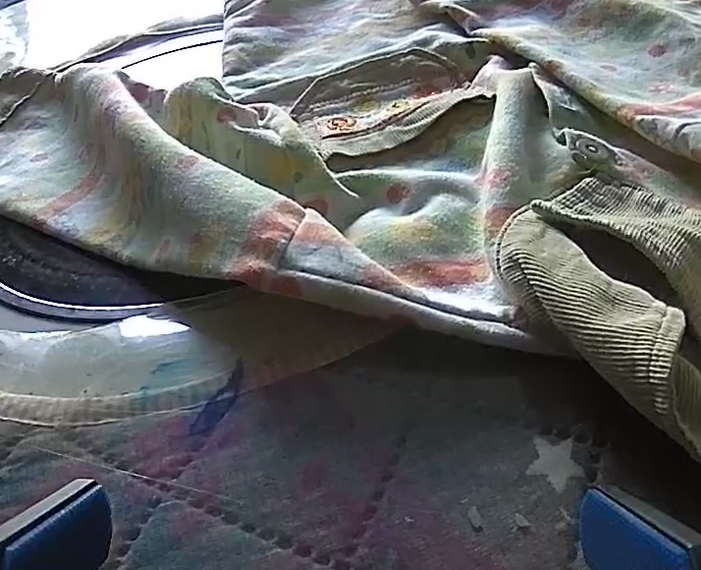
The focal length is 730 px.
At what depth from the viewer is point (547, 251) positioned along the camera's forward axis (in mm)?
204

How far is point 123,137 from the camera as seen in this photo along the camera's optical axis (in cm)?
29.3

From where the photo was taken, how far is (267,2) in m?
0.428

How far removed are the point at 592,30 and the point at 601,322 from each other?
0.238m

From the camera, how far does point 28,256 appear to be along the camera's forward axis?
0.943 ft

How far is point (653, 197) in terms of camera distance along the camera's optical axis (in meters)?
0.246

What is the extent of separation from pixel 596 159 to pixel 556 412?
0.353ft

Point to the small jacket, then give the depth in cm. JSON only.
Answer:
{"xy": [441, 151], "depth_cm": 29.2}

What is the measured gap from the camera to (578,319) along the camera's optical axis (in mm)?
180

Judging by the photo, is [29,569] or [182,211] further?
[182,211]

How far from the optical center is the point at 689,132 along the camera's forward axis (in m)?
0.252

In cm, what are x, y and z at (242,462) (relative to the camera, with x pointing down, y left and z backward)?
(4.9, 3.0, -19.6)

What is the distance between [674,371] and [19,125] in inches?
14.07

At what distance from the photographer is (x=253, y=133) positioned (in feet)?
0.934

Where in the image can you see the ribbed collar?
(685,328)

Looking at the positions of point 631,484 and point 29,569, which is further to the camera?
point 631,484

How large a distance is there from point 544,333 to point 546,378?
13mm

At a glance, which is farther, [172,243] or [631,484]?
[172,243]

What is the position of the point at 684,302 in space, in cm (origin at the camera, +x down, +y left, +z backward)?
(0.4, -9.7, -19.6)
